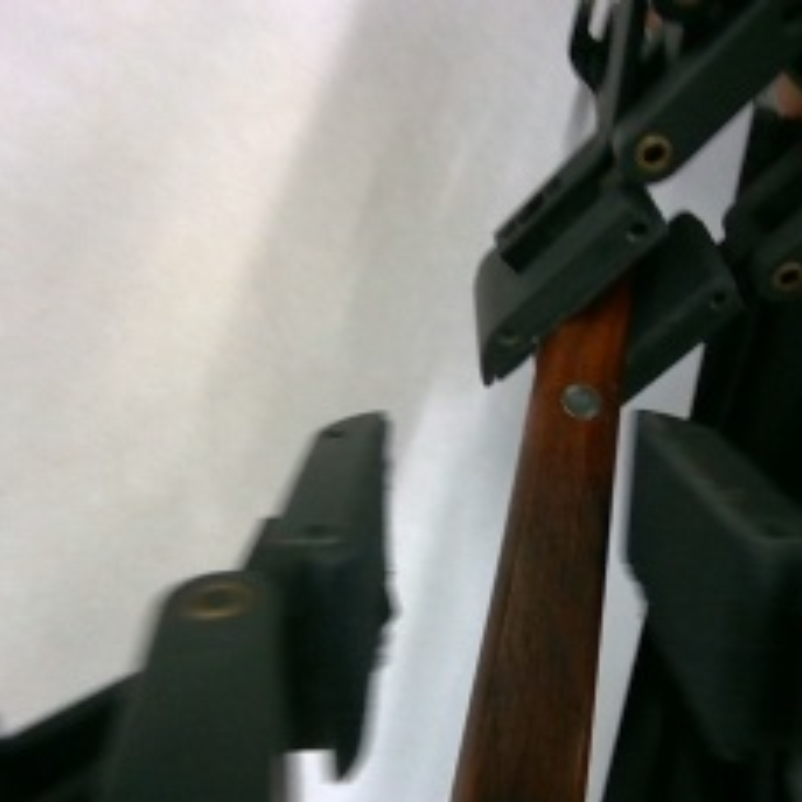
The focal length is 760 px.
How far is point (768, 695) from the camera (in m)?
0.07
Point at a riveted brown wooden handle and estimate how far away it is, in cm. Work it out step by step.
Location: (527, 726)
Edge pixels: (501, 552), (605, 563)
Size in the image = sqrt((605 - 501)^2 + (563 - 552)^2) = 105 px
Actual size ≈ 1.2 cm
Distance from the camera = focal length * actual size / size in the image = 760 * 1.2 / 105 = 8.7 cm
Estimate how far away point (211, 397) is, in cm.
17.1
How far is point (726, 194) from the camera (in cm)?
20.1
